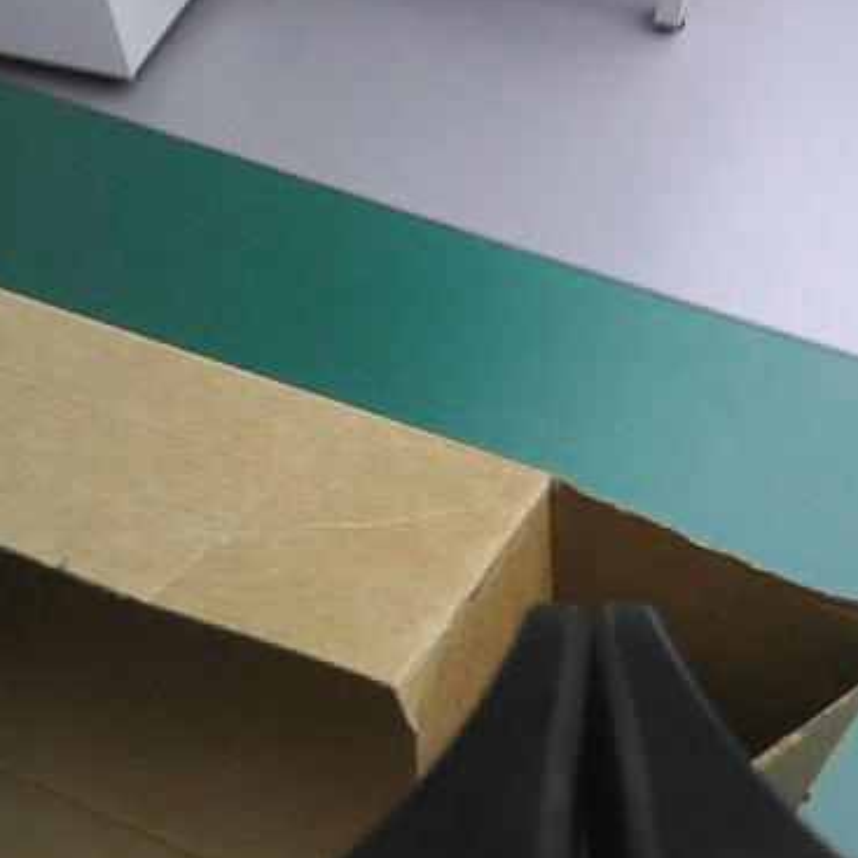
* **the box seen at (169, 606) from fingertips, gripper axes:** left by 101mm, down by 79mm, forward by 144mm
